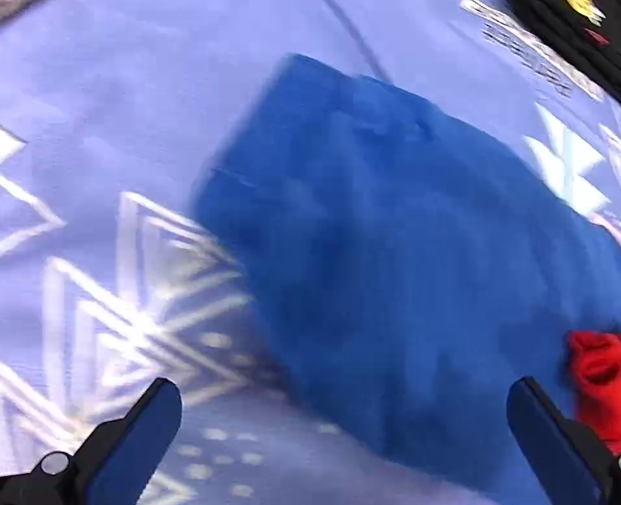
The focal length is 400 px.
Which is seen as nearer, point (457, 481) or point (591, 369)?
point (457, 481)

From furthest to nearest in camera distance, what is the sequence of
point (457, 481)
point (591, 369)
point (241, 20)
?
1. point (241, 20)
2. point (591, 369)
3. point (457, 481)

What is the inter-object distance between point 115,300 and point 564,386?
22.7cm

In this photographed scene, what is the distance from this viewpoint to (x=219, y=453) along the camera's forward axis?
138 millimetres

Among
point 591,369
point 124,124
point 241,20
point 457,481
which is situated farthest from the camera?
point 241,20

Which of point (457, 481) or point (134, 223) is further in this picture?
point (134, 223)

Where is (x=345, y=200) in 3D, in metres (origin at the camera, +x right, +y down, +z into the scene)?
(0.014, -0.021, 0.159)

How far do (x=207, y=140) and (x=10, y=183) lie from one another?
109 mm

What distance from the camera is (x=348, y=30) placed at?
0.854 ft

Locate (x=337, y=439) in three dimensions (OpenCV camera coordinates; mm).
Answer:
(10, 78, 154)

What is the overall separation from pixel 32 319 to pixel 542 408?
0.18 m

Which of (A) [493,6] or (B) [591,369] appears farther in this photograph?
(A) [493,6]

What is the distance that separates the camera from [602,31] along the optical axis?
0.27m

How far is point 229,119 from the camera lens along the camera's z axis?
209mm

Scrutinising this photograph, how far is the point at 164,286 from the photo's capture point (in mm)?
162

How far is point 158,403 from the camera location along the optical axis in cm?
9.7

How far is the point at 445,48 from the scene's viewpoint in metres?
0.28

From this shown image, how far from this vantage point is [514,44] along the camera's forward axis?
0.991 ft

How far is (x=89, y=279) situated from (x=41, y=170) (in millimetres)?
69

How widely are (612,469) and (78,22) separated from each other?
334mm

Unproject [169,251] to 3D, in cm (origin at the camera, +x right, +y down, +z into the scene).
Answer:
(-6.2, -0.1, 17.0)

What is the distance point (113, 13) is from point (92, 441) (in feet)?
0.86

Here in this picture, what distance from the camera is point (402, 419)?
0.14m
